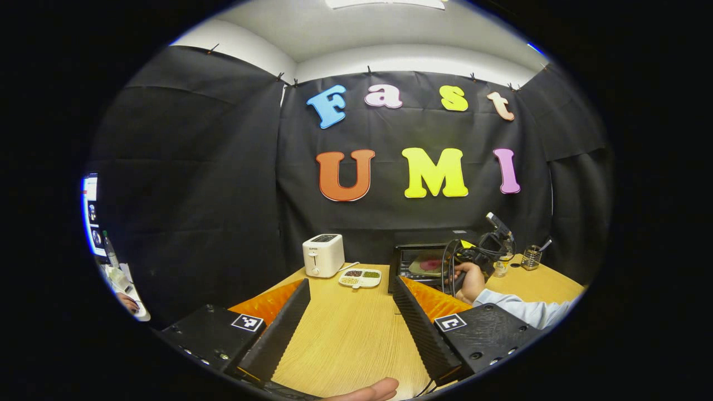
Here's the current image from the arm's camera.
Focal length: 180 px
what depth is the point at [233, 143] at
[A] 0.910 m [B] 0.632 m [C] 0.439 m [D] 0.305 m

B

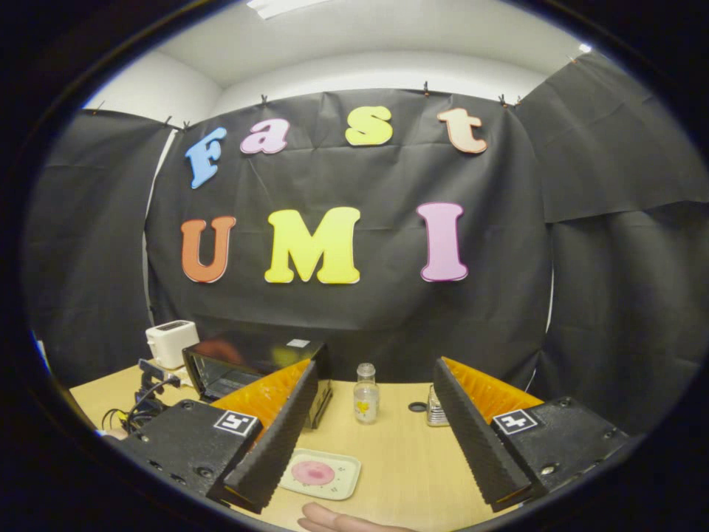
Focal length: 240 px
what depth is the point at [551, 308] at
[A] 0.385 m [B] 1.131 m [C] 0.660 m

C

